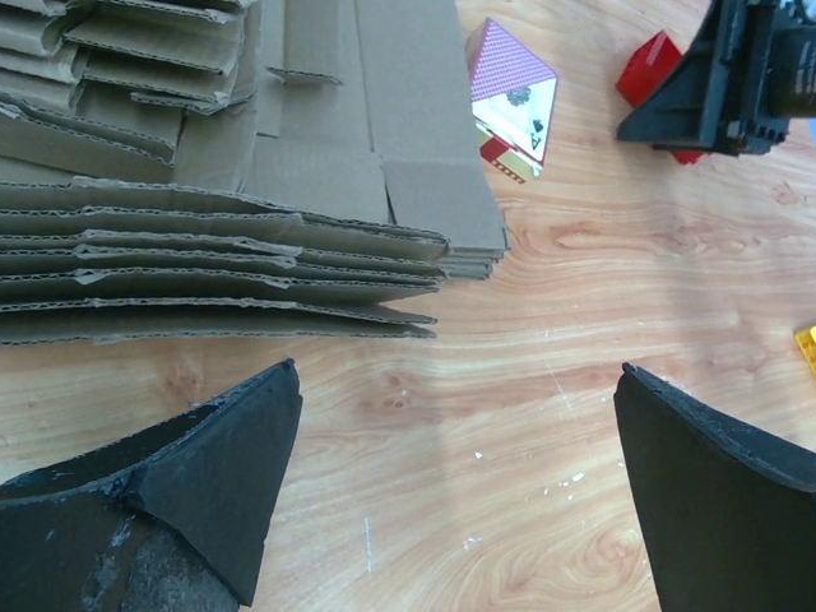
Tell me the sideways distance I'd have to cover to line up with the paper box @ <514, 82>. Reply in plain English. About 34 mm to the right, I think.
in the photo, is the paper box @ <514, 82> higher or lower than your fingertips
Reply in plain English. The paper box @ <514, 82> is higher in the photo.
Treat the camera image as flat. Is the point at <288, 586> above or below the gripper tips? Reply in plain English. In the camera image, the point at <288, 586> is below the gripper tips.
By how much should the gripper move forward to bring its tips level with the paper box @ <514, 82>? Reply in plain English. Approximately 255 mm.
